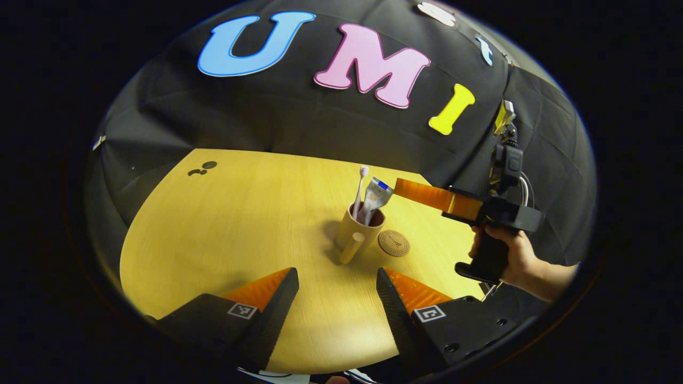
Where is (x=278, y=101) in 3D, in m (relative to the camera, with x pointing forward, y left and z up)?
(0.427, 0.194, 0.333)

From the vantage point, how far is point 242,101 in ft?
1.269

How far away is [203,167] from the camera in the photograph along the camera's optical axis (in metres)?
0.415

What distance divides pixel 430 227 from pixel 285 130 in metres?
0.618

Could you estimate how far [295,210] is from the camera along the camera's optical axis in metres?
0.401

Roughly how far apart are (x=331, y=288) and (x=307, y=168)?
447 millimetres

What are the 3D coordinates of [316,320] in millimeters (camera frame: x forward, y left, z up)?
(200, 39, -223)

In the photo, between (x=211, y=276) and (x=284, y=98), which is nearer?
(x=211, y=276)

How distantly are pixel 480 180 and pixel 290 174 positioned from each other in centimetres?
100.7

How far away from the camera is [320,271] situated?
287mm

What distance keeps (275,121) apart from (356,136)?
29.8cm

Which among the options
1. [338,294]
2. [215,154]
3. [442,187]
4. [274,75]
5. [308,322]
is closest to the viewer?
[308,322]

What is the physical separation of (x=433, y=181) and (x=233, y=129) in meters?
0.981

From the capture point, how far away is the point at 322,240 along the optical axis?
1.151 ft

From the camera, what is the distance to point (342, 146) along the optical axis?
0.624m

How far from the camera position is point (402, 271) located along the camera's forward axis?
1.092 ft

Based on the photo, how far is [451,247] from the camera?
0.440 meters

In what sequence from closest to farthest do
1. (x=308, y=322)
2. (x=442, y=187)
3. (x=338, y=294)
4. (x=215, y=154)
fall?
(x=308, y=322) < (x=338, y=294) < (x=215, y=154) < (x=442, y=187)

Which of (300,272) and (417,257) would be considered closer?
(300,272)

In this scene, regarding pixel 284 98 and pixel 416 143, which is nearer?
pixel 284 98

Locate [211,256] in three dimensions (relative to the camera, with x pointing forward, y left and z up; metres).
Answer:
(0.228, 0.239, -0.126)

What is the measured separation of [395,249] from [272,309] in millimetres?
364

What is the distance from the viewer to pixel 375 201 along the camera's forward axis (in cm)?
29.1
